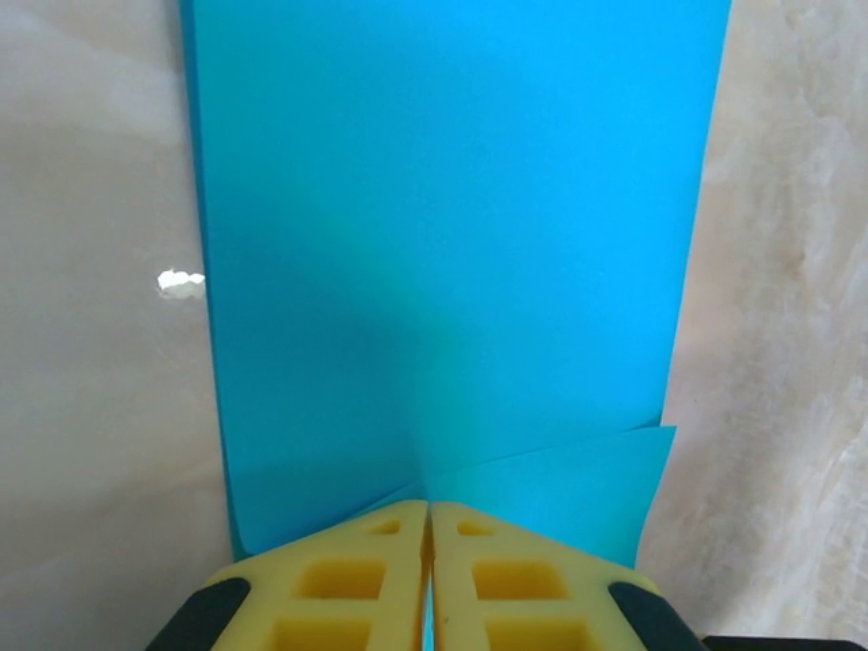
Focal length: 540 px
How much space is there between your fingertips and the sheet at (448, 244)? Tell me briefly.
My estimate: 4.9 centimeters.
